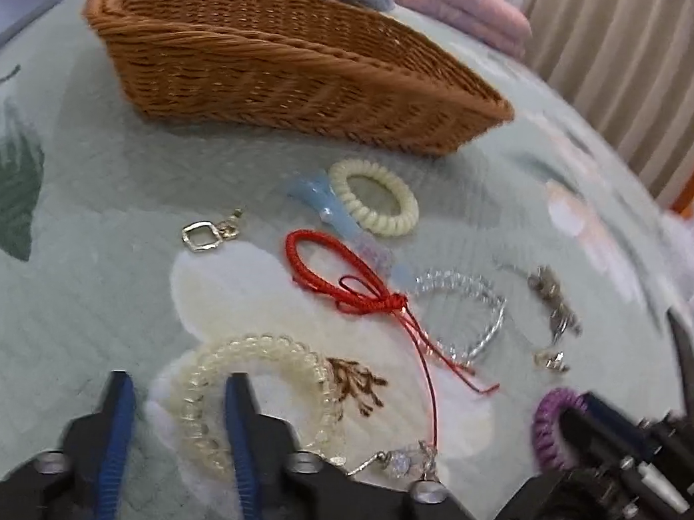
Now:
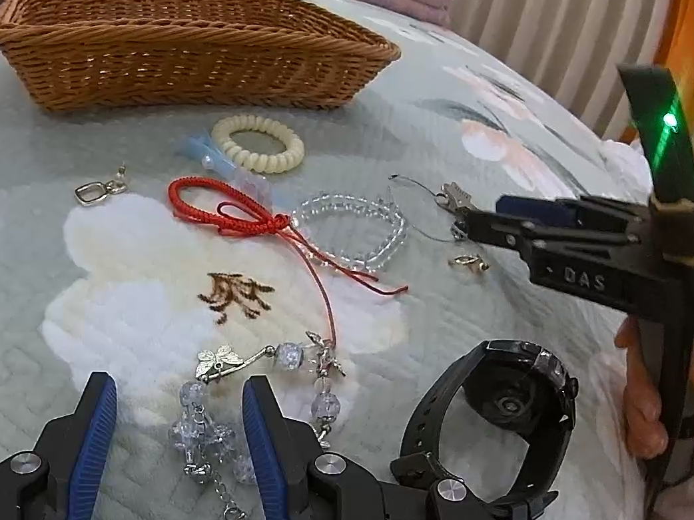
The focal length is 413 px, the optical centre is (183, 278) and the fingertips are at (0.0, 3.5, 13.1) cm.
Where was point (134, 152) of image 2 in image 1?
[243, 184]
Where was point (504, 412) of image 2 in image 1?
out of view
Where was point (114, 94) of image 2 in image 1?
[223, 109]
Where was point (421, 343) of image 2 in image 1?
[505, 448]
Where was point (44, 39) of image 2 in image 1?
[160, 39]
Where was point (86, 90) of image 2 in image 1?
[193, 100]
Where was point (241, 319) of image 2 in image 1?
[356, 416]
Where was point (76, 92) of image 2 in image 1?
[181, 100]
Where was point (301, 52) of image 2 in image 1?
[425, 99]
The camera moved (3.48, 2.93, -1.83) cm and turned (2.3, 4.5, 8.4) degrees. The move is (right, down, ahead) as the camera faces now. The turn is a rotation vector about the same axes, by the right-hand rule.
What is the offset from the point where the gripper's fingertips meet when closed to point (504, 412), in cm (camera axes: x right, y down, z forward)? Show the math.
Match in image 1: out of view, so can't triangulate
Depth ≈ 11.5 cm
Right of the camera ≈ 12.2 cm
Down from the camera ≈ 5.1 cm
From the fingertips = (right, down, depth) - fingertips = (12.2, 5.1, 11.5) - (0.0, 3.5, 13.1) = (12.2, 1.6, -1.6) cm
Between the fingers? no
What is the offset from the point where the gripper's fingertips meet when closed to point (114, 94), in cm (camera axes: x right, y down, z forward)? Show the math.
Match in image 1: (223, 109)
Lens distortion: too large to triangulate
Depth ≈ 23.6 cm
Right of the camera ≈ -4.3 cm
Down from the camera ≈ -11.5 cm
From the fingertips = (right, down, depth) - fingertips = (-4.3, -11.5, 23.6) - (0.0, 3.5, 13.1) = (-4.3, -15.0, 10.5) cm
Between the fingers? no
